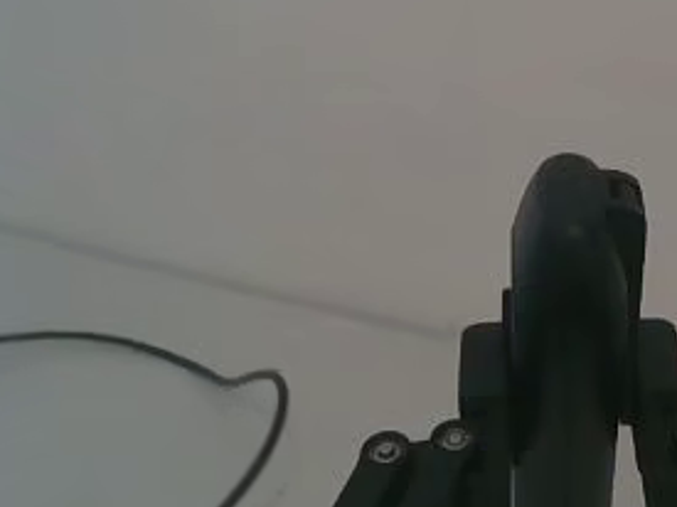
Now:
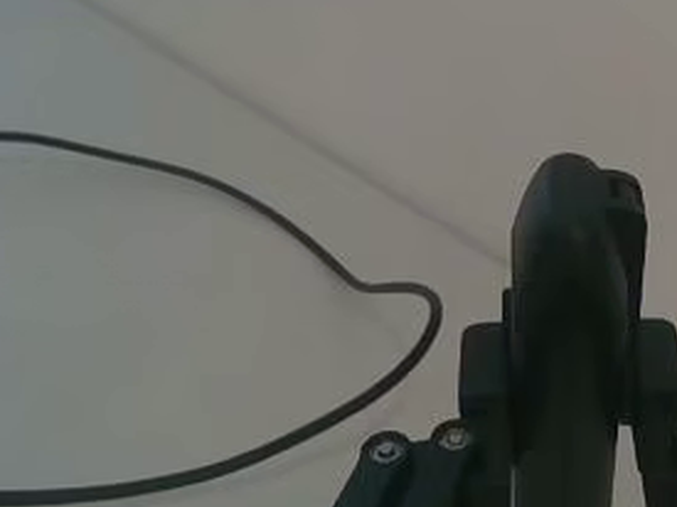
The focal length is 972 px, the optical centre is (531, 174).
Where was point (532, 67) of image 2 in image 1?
[323, 143]
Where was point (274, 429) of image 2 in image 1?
out of view
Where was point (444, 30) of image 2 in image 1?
[239, 135]
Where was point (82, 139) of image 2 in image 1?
out of view
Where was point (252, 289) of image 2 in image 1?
[128, 419]
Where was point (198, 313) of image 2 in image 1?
[83, 458]
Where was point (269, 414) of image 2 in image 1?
out of view
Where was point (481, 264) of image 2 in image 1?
[335, 327]
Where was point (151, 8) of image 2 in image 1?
out of view
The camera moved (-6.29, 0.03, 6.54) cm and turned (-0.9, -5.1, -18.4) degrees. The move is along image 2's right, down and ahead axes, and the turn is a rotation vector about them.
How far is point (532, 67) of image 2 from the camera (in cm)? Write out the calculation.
Same point in image 1: (323, 143)
Lens distortion: small
Corrected for the turn = (323, 143) rotated by (0.9, 5.1, 18.4) degrees = (433, 79)
Shift in x = 433 - 532 = -99 px
Pixels from centre = 433 - 531 = -98 px
Depth = (focal length × move right - pixels from centre × move ahead) / shift = (972 × (-6.29) - (-98) × 6.54) / (-99) = (-6113.88 - (-640.92)) / (-99) = -5472.96 / (-99) = 55.3 cm
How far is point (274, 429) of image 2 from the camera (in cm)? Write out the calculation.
Same point in image 1: out of view, so can't triangulate
Estimated depth ≈ 38.9 cm
